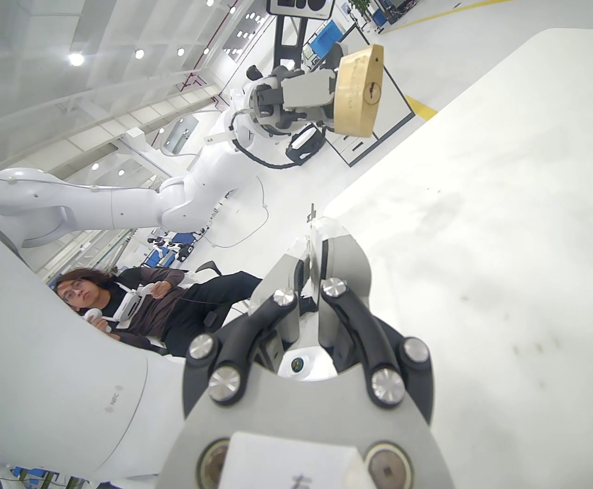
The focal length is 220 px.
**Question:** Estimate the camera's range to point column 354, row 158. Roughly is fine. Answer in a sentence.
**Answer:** The estimated depth of point column 354, row 158 from the camera is 8 ft.

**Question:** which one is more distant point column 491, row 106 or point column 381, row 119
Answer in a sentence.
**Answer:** Of point column 491, row 106 and point column 381, row 119, the one sitting further away is point column 381, row 119.

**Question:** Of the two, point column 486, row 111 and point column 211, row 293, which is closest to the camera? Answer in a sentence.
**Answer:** Between point column 486, row 111 and point column 211, row 293, the lens is nearest to point column 486, row 111.

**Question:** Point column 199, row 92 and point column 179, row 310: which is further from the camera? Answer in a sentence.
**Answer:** Between point column 199, row 92 and point column 179, row 310, the object deeper in the scene is point column 199, row 92.

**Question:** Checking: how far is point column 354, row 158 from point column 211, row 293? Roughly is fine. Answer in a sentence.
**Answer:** The straight-line distance between point column 354, row 158 and point column 211, row 293 is 6 ft.

